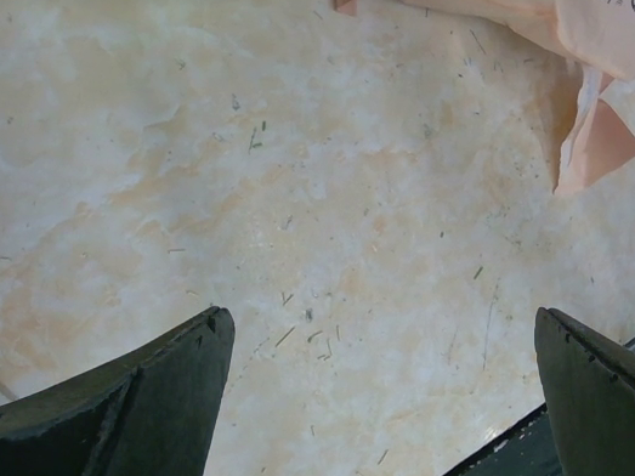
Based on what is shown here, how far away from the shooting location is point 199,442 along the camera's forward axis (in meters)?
0.128

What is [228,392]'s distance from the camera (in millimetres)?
331

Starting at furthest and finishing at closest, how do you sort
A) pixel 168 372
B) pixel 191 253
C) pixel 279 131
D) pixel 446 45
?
pixel 446 45
pixel 279 131
pixel 191 253
pixel 168 372

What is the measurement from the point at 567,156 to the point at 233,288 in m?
0.338

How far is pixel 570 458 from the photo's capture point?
0.116 meters

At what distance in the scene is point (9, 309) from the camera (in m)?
0.283

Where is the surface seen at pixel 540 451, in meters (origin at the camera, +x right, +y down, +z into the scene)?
(0.206, 0.197, 0.456)

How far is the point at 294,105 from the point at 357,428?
0.754 feet

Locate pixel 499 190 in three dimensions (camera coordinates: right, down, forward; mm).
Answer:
(160, -42, 446)

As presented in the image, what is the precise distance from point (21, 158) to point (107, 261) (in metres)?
0.066

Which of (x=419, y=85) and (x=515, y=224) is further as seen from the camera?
(x=515, y=224)

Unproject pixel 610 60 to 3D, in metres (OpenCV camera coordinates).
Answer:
(0.226, -0.139, 0.384)

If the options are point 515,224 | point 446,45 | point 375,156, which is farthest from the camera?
point 515,224

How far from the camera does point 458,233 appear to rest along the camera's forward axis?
0.422 meters

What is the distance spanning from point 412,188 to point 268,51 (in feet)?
0.467

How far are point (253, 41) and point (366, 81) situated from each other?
0.283 ft

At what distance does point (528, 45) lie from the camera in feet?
1.537

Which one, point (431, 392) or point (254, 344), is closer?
point (254, 344)

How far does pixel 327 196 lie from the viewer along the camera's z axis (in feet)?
1.205

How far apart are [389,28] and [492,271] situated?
21.4 centimetres

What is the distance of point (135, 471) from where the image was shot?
9.7 cm

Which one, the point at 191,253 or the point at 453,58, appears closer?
the point at 191,253

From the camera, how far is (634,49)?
376 mm
